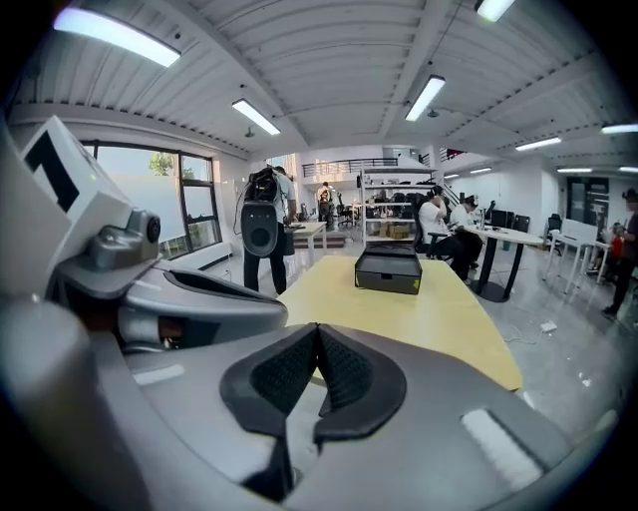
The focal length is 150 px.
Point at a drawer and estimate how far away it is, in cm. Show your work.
Location: (388, 283)
Edges: (355, 279), (419, 285)
Size in the image = sqrt((419 - 355)**2 + (285 - 279)**2) = 64 px
Physical size ~ 58.7 cm
Distance = focal length * physical size / size in the image = 150 * 58.7 / 64 = 137.6 cm
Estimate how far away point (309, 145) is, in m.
9.979
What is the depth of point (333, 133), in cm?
899.9
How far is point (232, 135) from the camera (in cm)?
748.3
